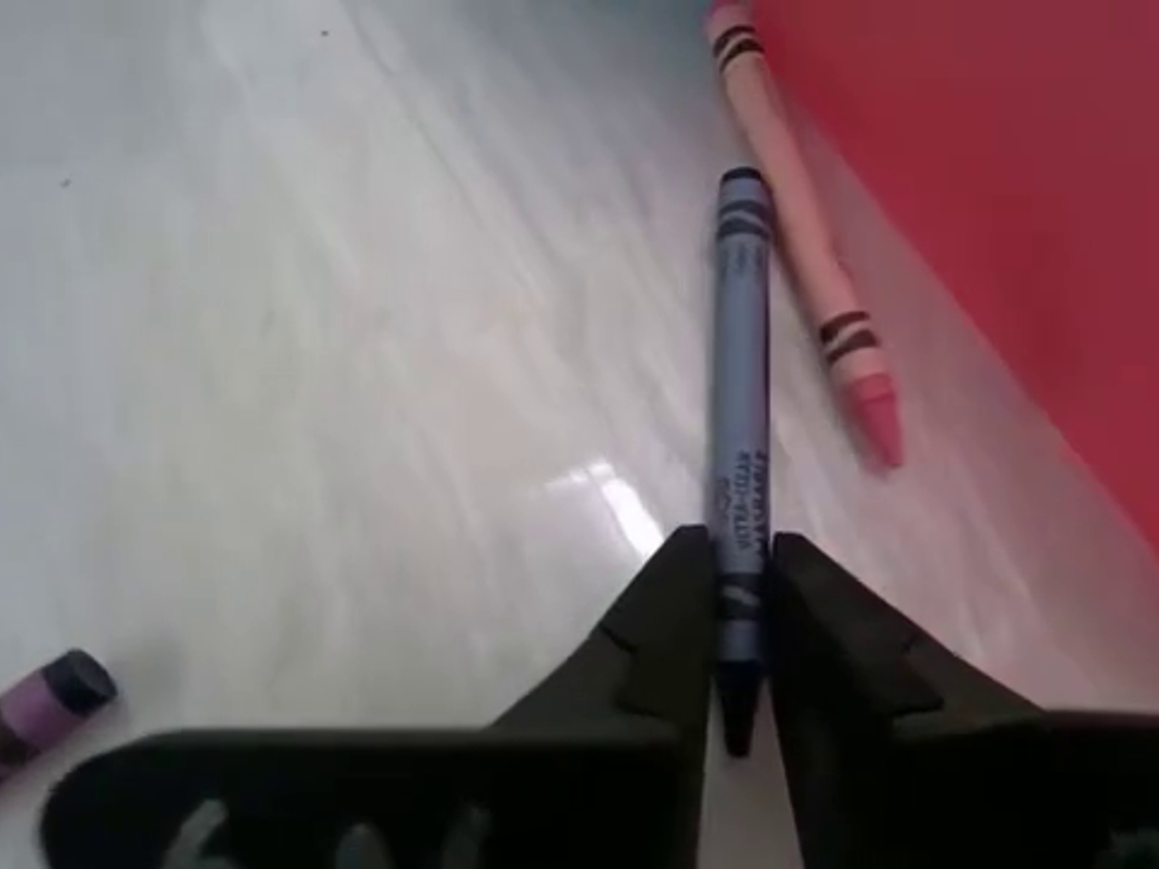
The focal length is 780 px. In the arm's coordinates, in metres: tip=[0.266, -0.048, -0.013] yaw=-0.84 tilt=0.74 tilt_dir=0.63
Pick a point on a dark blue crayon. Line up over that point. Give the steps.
Dark blue crayon: at (735, 363)
Where the gripper would land: (727, 569)
Gap right in the picture ~ -0.001 m
Gap up in the picture ~ 0.025 m
Picture right, in the arm's axes = (cos(yaw), sin(yaw)) = (cos(-0.84), sin(-0.84)) = (0.667, -0.745)
Picture up, in the arm's axes = (-sin(yaw), cos(yaw)) = (0.745, 0.667)
Move = gap right * picture right + gap up * picture up = -0.001 * (0.667, -0.745) + 0.025 * (0.745, 0.667) = (0.018, 0.017) m
New position = tip + move = (0.266, -0.048) + (0.018, 0.017) = (0.284, -0.031) m
Distance to move = sqrt(0.018**2 + 0.017**2) = 0.025 m
Lined up before the move (within 0.02 m)? 0.025 >= 0.02, so no
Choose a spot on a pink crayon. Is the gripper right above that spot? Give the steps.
Pink crayon: at (802, 266)
Where the gripper would land: (727, 569)
Gap right in the picture ~ 0.010 m
Gap up in the picture ~ 0.041 m
Picture right, in the arm's axes = (cos(yaw), sin(yaw)) = (cos(-0.84), sin(-0.84)) = (0.667, -0.745)
Picture up, in the arm's axes = (-sin(yaw), cos(yaw)) = (0.745, 0.667)
Move = gap right * picture right + gap up * picture up = 0.010 * (0.667, -0.745) + 0.041 * (0.745, 0.667) = (0.037, 0.020) m
New position = tip + move = (0.266, -0.048) + (0.037, 0.020) = (0.303, -0.028) m
Distance to move = sqrt(0.037**2 + 0.020**2) = 0.042 m
Lined up (within 0.02 m)? 0.042 >= 0.02, so no
